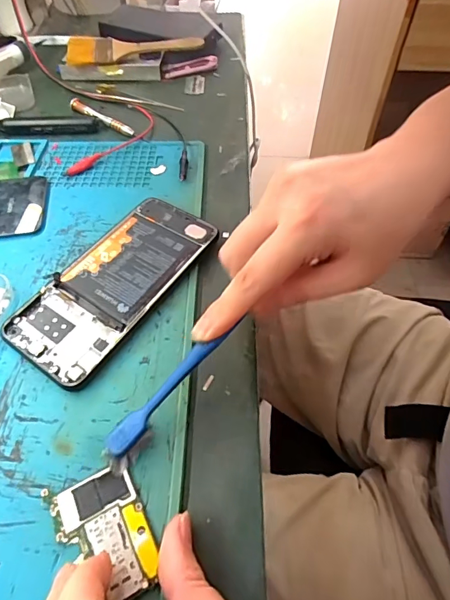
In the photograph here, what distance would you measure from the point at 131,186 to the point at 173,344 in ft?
0.546

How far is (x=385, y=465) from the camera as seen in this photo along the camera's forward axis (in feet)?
1.541

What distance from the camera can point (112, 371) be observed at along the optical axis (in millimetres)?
270

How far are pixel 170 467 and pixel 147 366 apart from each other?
0.060m

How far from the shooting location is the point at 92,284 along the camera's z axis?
299 millimetres

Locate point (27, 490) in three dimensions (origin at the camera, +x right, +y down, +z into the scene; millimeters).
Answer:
(-103, 96, 233)

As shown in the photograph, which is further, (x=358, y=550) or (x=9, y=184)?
(x=358, y=550)

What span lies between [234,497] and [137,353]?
98 mm

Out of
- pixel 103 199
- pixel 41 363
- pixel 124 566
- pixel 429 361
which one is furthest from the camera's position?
pixel 429 361

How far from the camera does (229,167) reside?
0.388m

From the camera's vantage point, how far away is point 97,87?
468mm

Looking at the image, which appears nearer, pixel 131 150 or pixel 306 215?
pixel 306 215

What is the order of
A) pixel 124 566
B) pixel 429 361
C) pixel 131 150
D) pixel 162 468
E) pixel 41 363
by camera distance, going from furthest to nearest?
pixel 429 361 > pixel 131 150 > pixel 41 363 > pixel 162 468 > pixel 124 566

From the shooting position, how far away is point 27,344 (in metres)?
0.274

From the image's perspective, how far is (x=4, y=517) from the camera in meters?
0.227

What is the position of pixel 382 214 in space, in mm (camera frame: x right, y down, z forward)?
(83, -47, 230)

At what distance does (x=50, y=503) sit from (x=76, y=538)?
0.074 feet

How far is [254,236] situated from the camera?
245mm

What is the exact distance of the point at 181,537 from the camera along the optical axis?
0.213 meters

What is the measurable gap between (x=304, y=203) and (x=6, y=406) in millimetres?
207

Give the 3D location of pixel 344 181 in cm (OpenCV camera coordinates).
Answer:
(6.4, -6.6, 23.2)

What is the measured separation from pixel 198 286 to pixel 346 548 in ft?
0.887

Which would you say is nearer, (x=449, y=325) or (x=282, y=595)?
(x=282, y=595)
